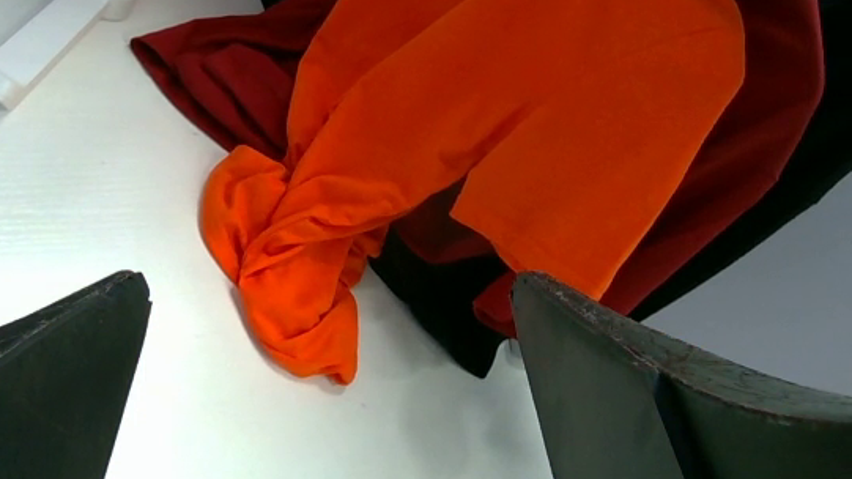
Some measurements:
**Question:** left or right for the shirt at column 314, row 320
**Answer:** The lateral correction needed for the shirt at column 314, row 320 is to the left.

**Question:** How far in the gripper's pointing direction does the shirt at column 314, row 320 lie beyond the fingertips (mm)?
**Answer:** The approach depth from the fingertips to the shirt at column 314, row 320 is about 150 mm.

